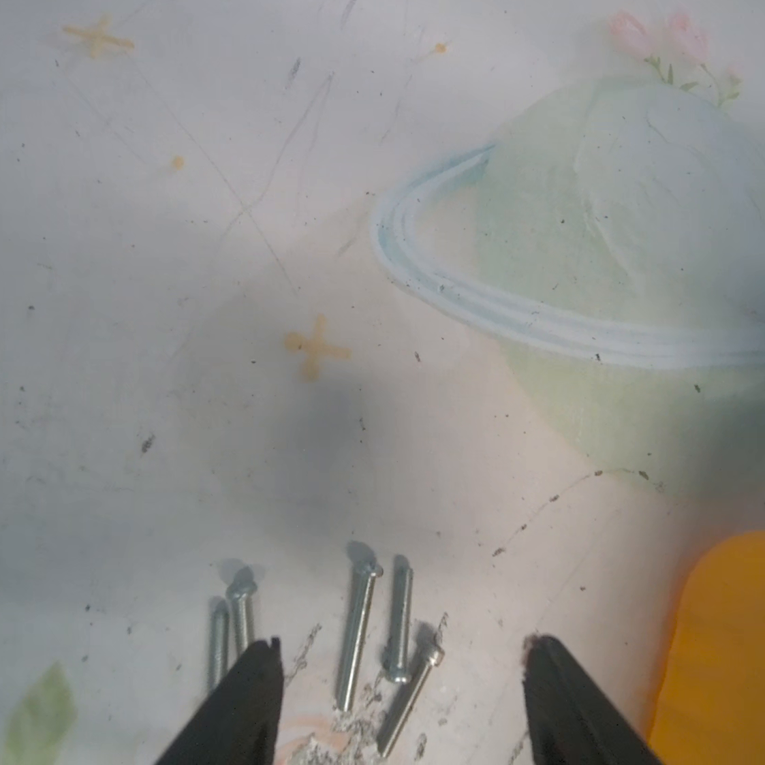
(1) Checking: how far is the thin silver-grey metal screw at pixel [364, 570] from my camera right now? [cm] Number only.
Solution: 15.5
(2) How should I move, left or right, to get my gripper in line with the thin silver-grey metal screw at pixel [364, 570]?
Solution: left
